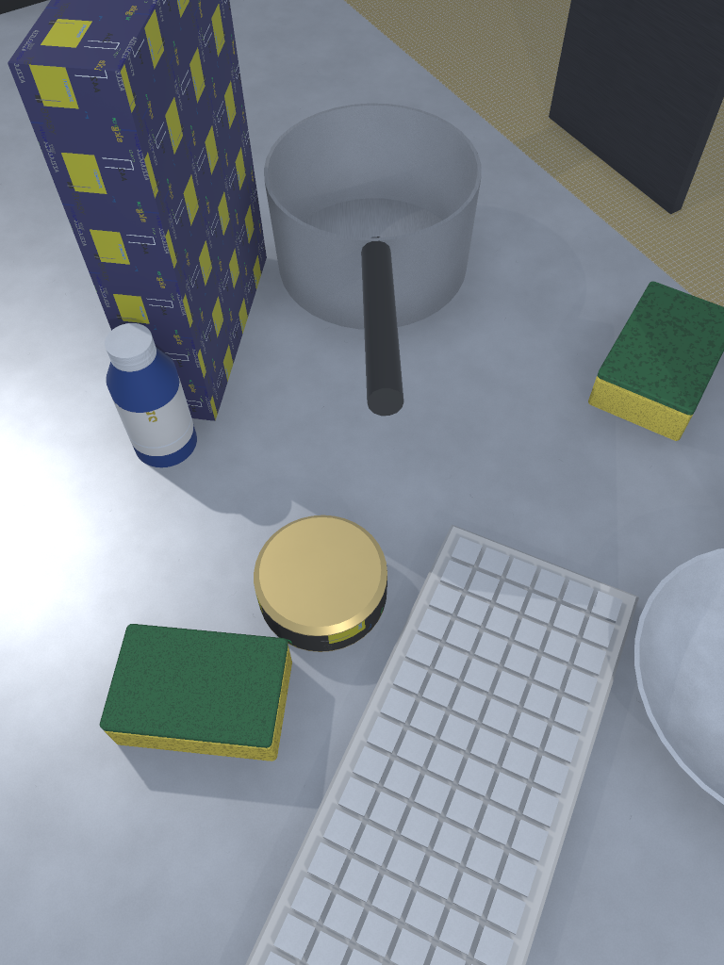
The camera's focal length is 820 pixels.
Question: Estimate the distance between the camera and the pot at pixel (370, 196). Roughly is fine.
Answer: Roughly 756 mm.

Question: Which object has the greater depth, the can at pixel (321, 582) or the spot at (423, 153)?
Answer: The spot at (423, 153).

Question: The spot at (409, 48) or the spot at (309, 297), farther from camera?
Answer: The spot at (409, 48).

